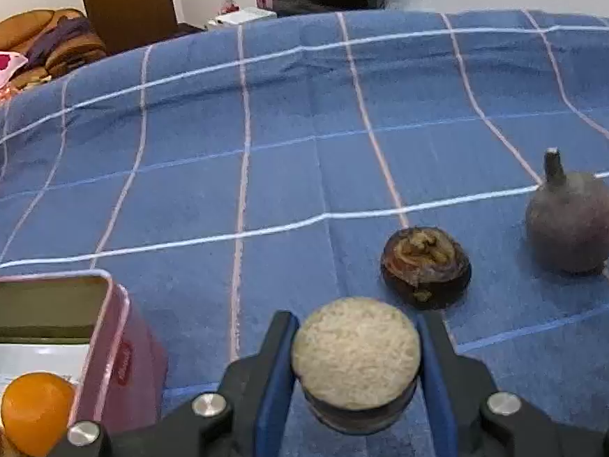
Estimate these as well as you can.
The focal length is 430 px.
Would the open pink tin seen at (116, 317) be right of centre in a horizontally flipped copy of this image?
yes
Would the small dark fruit seen at (425, 264) be cut away before the middle if you cropped the photo bit by bit from its right side?
yes
